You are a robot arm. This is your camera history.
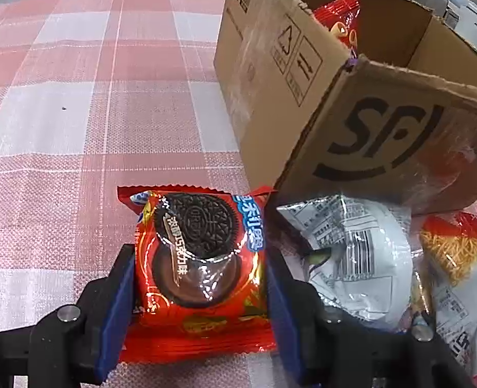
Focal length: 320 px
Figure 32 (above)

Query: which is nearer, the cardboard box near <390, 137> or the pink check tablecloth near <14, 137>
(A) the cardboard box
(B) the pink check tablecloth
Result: (A) the cardboard box
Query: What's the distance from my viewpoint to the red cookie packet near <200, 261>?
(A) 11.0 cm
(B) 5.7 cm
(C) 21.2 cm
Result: (A) 11.0 cm
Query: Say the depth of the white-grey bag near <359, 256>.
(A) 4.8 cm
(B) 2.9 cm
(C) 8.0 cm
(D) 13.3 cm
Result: (D) 13.3 cm
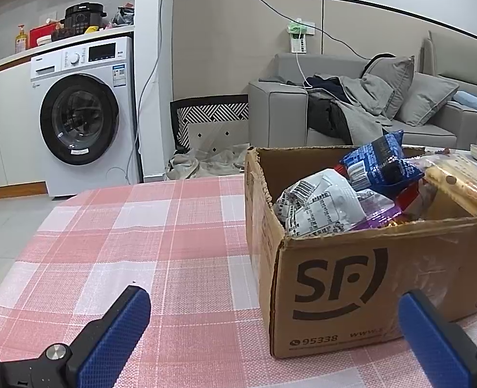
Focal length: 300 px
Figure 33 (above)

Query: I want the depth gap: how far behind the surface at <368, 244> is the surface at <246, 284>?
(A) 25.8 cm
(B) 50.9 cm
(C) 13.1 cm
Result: (C) 13.1 cm
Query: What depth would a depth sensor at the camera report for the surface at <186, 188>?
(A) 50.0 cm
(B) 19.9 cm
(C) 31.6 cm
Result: (A) 50.0 cm
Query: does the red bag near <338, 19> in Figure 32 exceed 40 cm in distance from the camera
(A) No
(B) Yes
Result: (A) No
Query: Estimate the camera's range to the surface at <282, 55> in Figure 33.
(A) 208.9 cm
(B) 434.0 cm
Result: (A) 208.9 cm
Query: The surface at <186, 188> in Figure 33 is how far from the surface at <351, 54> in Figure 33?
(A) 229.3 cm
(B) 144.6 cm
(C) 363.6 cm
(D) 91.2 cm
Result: (A) 229.3 cm
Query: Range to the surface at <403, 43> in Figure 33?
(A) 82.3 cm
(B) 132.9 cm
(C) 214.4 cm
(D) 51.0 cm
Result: (C) 214.4 cm
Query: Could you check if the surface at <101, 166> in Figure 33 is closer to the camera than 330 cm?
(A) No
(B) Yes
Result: (B) Yes
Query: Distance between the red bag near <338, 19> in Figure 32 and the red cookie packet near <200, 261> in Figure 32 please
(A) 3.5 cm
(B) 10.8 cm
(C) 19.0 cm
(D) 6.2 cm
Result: (C) 19.0 cm
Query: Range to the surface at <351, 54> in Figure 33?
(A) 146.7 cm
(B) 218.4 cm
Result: (B) 218.4 cm
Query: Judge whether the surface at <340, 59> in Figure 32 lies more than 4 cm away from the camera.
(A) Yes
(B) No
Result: (A) Yes
